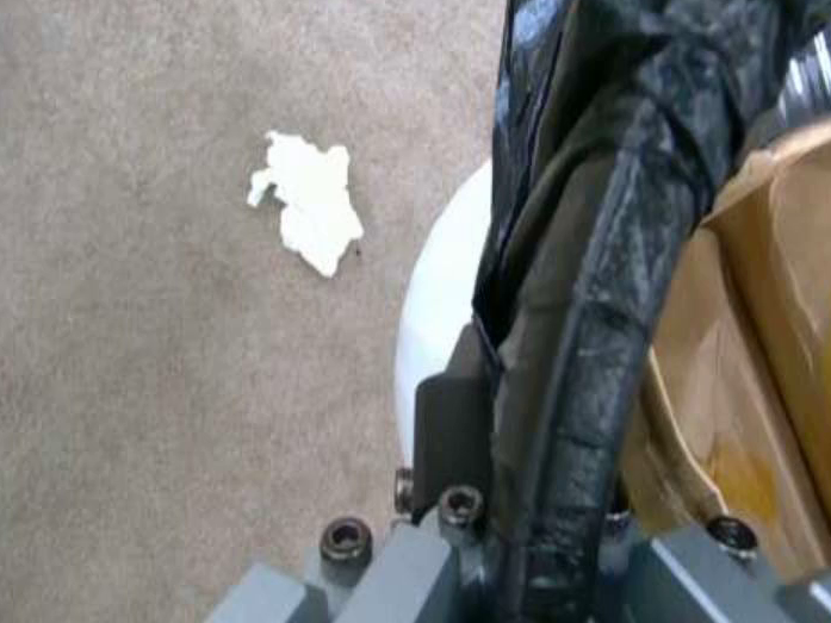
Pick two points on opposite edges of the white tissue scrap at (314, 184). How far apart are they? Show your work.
True size ≈ 9.6 cm
Opposite edges: (280, 232), (342, 146)
Apparent size = sqrt((342 - 280)^2 + (232 - 146)^2) = 106 px
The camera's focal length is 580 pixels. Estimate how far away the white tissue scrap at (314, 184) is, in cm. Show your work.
Depth = focal length * true size / apparent size = 580 * 9.6 / 106 = 52.5 cm
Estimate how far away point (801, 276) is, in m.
0.130
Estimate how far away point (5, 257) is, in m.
0.424
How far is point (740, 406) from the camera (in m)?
0.148
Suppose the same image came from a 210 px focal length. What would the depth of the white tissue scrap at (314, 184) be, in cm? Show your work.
Depth = focal length * true size / apparent size = 210 * 9.6 / 106 = 19.0 cm
